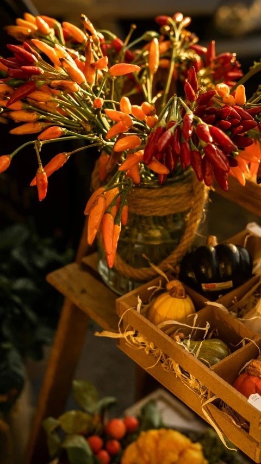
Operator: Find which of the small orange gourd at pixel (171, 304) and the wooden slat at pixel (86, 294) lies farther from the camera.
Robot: wooden slat
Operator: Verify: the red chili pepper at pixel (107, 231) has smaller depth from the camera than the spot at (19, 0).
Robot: Yes
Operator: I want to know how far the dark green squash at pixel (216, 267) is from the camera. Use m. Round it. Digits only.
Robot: 0.91
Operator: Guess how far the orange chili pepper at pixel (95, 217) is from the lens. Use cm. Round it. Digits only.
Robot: 80
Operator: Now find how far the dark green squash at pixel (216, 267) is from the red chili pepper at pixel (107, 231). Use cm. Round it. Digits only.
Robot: 16
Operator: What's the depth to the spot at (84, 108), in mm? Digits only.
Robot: 863
